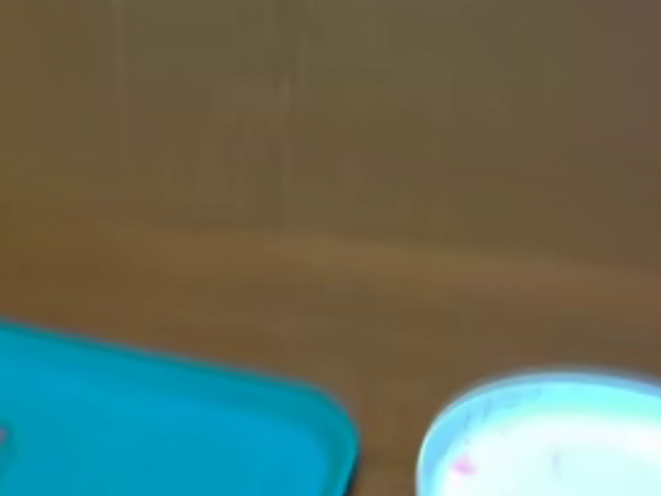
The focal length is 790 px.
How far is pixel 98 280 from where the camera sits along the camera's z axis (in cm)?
60.3

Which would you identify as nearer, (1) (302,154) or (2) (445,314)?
(2) (445,314)

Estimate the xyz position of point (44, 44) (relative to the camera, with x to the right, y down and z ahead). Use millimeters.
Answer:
(-244, -177, 650)

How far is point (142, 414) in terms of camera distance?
458mm

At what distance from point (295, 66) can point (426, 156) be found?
0.122m

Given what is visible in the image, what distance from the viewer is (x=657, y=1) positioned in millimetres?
571

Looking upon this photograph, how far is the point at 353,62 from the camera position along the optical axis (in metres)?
0.617

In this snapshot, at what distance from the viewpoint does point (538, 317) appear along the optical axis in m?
0.587

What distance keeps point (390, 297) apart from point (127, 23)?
304 millimetres

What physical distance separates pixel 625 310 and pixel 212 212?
12.71 inches

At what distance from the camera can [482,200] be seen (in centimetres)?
64.6

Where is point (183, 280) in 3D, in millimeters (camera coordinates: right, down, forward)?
(-115, 26, 609)

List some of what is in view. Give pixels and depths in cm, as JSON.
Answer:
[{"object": "tray", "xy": [108, 489], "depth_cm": 40.1}]

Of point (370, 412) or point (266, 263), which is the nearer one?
point (370, 412)

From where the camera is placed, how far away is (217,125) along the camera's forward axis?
0.656 metres

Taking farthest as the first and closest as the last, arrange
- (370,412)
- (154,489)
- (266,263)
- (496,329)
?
(266,263), (496,329), (370,412), (154,489)

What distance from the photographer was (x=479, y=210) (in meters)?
0.650

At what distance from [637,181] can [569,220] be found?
0.168 ft
